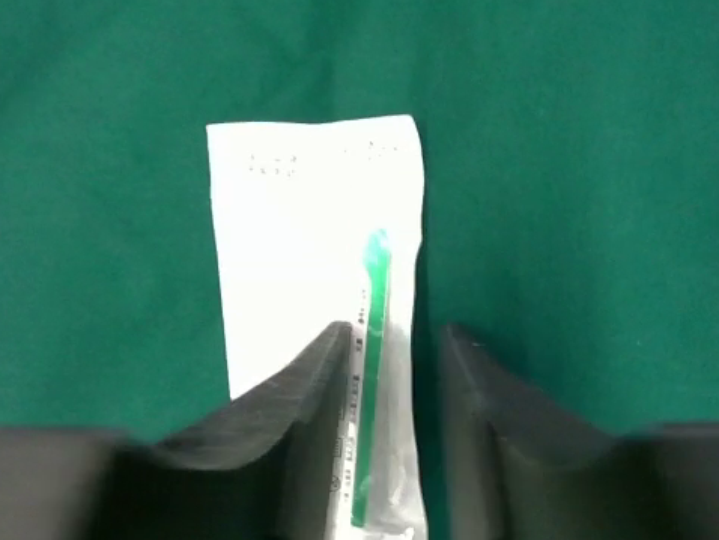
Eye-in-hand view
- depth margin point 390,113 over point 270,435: 72 mm
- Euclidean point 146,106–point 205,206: 35 mm
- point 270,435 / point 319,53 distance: 110 mm
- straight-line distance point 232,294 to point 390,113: 65 mm
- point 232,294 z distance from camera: 165 mm
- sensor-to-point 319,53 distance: 156 mm
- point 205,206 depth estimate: 168 mm
